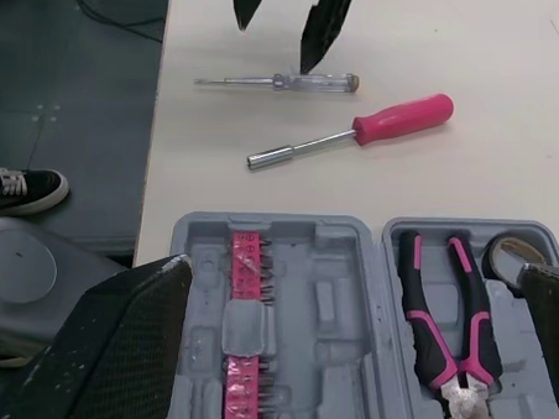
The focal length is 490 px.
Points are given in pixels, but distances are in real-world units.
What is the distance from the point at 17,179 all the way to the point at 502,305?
1.127m

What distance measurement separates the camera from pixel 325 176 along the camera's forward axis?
1.172 ft

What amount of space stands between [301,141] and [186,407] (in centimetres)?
21.5

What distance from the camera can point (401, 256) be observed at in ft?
0.975

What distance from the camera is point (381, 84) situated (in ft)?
1.385

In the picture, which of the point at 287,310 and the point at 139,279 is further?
the point at 287,310

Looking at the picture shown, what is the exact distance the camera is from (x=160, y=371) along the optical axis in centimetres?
8.4

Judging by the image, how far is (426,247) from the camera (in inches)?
12.09

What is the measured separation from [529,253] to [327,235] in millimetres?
137

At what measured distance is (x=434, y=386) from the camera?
248 mm

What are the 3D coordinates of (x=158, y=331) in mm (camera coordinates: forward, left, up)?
(84, 21, -21)

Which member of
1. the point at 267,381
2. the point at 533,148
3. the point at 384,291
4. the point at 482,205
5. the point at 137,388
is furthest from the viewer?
the point at 533,148

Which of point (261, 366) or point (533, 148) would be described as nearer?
point (261, 366)

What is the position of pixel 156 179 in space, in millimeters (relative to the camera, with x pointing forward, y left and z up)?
(350, 86, 20)

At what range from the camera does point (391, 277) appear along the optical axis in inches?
11.20

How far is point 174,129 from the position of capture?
0.383 m

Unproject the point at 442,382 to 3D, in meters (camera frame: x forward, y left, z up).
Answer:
(0.247, -0.087, -0.093)

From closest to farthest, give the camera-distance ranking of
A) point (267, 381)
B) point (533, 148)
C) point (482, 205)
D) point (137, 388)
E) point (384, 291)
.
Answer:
1. point (137, 388)
2. point (267, 381)
3. point (384, 291)
4. point (482, 205)
5. point (533, 148)

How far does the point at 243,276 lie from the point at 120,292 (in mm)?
208

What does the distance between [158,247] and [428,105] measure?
232 mm

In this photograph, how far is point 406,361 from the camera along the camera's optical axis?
0.252m

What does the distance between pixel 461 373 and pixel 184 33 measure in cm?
37.2

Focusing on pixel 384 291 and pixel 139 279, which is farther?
pixel 384 291
